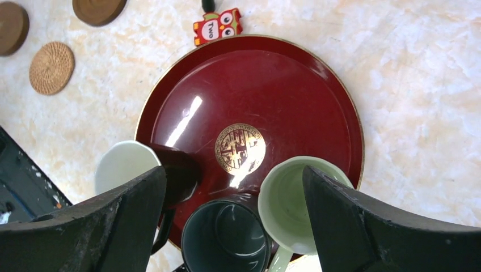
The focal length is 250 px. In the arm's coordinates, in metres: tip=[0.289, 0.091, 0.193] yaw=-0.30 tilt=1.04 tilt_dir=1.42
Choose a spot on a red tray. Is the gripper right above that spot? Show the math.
Red tray: at (255, 85)
Where the gripper would land: (269, 173)
Offset right in the picture ~ -0.017 m
Offset up in the picture ~ 0.119 m
Picture right, in the arm's axes = (cos(yaw), sin(yaw)) = (cos(-0.30), sin(-0.30)) = (0.955, -0.296)
Picture up, in the arm's axes = (-sin(yaw), cos(yaw)) = (0.296, 0.955)
Move = offset right * picture right + offset up * picture up = -0.017 * (0.955, -0.296) + 0.119 * (0.296, 0.955) = (0.019, 0.119) m
New position = tip + move = (0.289, 0.091) + (0.019, 0.119) = (0.308, 0.210) m
Length of the move = sqrt(0.019**2 + 0.119**2) = 0.121 m
Lined up (within 0.02 m)? 0.121 >= 0.02, so no
